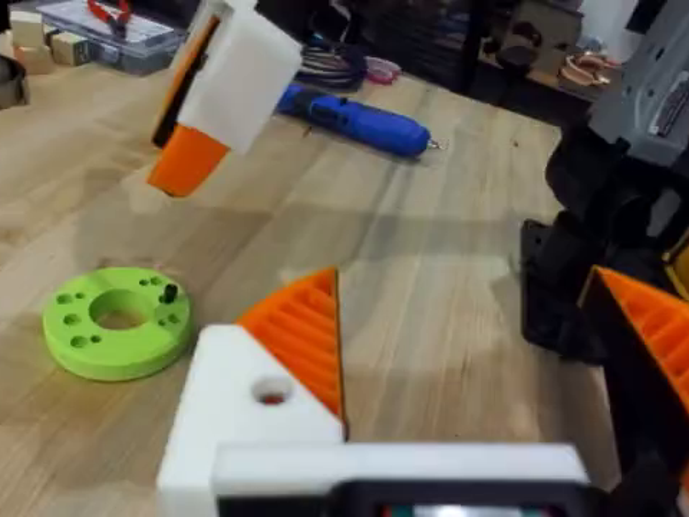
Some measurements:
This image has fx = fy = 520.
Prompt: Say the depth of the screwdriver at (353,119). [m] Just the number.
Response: 0.64

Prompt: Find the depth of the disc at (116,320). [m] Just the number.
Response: 0.35

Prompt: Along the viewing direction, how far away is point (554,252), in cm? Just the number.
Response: 47

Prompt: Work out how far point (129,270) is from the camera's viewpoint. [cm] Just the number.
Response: 36

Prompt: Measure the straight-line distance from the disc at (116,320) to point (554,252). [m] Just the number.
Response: 0.36

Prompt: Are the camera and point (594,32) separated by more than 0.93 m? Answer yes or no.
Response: Yes

